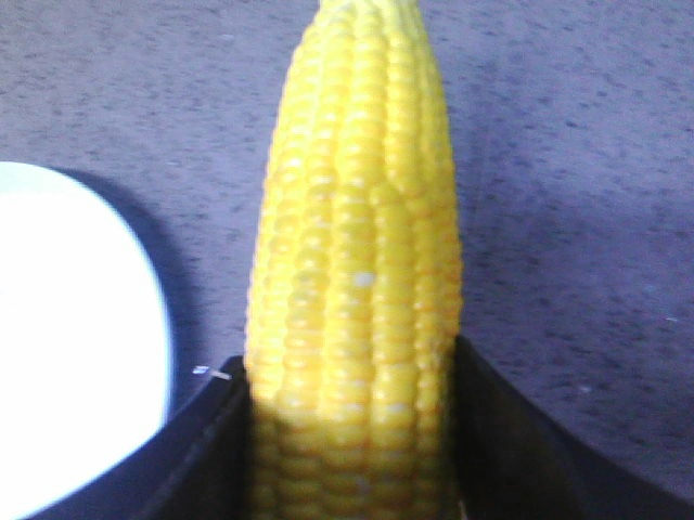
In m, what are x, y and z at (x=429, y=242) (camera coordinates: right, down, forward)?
(0.016, -0.001, 0.102)

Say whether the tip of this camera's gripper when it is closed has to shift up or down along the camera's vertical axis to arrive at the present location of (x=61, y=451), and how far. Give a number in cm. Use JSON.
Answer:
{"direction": "down", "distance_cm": 5.0}

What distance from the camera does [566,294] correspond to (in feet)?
0.648

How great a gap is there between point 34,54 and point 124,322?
0.156 m

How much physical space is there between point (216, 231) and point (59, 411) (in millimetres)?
97

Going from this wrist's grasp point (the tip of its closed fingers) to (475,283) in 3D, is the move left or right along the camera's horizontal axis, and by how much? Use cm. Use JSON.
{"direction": "right", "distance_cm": 4.8}

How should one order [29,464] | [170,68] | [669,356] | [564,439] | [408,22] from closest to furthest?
[564,439] < [408,22] < [669,356] < [29,464] < [170,68]

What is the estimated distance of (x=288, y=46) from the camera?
24.6 cm

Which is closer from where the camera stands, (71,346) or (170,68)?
(71,346)

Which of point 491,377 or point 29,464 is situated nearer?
point 491,377

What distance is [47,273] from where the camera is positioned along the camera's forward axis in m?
0.235

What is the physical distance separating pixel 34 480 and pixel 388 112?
0.211 meters

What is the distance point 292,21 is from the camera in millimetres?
249

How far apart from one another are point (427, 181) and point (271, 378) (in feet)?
0.155

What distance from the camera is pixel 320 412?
90 millimetres

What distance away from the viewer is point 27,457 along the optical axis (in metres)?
0.219

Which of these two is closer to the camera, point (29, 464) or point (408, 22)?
point (408, 22)

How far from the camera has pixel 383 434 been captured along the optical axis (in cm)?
8.9

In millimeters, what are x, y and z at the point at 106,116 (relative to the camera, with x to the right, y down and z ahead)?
(-112, -62, 254)

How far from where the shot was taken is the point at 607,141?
20.8 centimetres

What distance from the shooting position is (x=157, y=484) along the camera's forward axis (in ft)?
0.218

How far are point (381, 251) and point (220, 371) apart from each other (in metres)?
0.039

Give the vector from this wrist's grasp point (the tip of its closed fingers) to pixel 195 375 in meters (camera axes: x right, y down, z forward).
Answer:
(-0.062, 0.019, 0.099)

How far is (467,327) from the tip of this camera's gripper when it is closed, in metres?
0.096

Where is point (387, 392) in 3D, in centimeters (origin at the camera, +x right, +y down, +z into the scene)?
(0.7, 2.5, 9.0)

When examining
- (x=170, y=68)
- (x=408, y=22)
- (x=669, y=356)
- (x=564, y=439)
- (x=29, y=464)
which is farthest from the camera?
(x=170, y=68)

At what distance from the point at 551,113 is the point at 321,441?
0.176m
